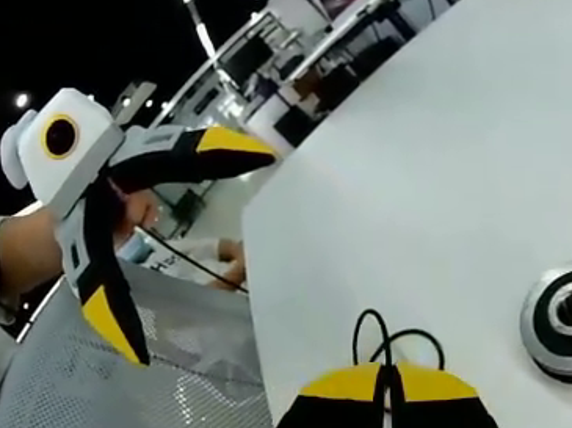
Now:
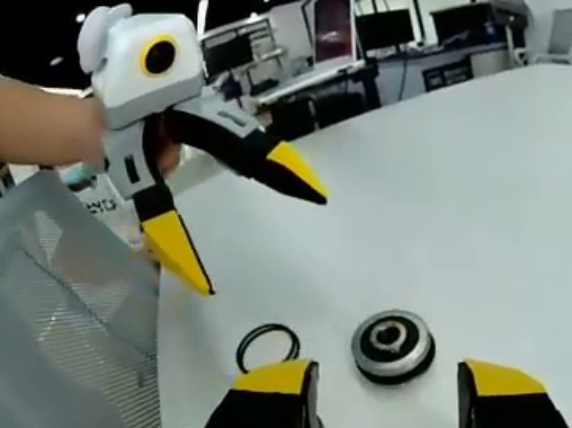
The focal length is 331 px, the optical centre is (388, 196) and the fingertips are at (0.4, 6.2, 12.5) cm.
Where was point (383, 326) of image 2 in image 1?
[563, 295]
